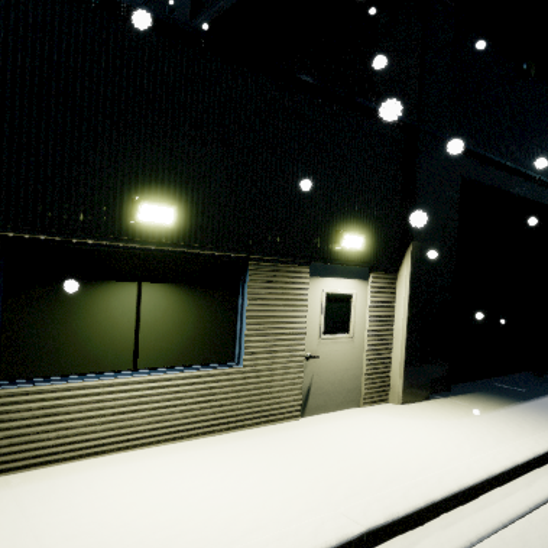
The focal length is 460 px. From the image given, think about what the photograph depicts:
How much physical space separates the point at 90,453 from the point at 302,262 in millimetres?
3874

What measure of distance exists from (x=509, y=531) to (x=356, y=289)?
3978 mm

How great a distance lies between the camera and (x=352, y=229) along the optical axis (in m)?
7.72

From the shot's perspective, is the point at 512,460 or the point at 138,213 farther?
the point at 512,460

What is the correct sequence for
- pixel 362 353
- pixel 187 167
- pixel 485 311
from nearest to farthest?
pixel 187 167
pixel 362 353
pixel 485 311

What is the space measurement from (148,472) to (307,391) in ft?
10.3

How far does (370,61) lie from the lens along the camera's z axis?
31.4 feet

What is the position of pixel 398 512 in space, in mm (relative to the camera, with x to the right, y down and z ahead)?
(1112, 2193, 4348)

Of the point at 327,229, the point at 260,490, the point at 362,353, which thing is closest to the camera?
the point at 260,490

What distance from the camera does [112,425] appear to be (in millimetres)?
5007

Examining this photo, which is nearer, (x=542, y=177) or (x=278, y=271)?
(x=278, y=271)

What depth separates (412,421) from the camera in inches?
295

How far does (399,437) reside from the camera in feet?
21.8

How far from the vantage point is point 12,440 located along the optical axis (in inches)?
169

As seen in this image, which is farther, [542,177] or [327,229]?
[542,177]

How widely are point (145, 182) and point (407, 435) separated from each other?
4972mm

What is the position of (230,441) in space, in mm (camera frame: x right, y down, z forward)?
(-578, 2143, 5820)

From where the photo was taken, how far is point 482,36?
10333mm

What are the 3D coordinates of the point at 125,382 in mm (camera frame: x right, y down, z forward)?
(-1719, 1244, 5100)

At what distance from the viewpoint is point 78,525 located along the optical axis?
3.55 metres

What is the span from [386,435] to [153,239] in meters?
4.23

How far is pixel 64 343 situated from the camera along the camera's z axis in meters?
4.74

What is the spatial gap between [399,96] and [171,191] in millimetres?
5311
